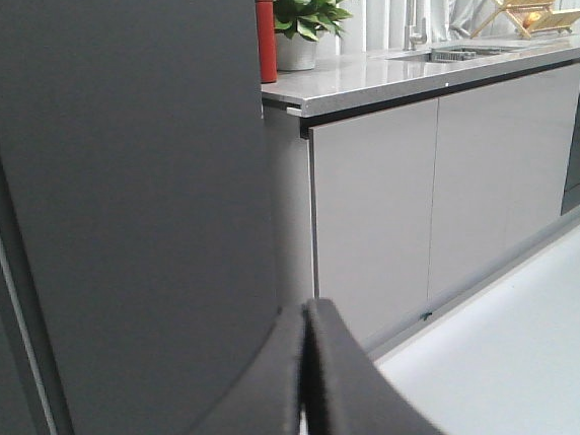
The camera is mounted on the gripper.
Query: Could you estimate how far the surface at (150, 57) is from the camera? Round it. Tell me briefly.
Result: The surface at (150, 57) sits about 0.70 m away.
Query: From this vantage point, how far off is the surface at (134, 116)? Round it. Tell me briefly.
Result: Close to 0.71 m.
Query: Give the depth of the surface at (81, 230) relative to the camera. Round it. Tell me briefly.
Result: Depth: 0.72 m.
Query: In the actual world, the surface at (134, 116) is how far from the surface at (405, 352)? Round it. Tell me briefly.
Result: About 1.16 m, straight-line.
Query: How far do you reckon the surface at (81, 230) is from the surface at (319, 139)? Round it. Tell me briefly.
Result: Roughly 0.69 m in a straight line.
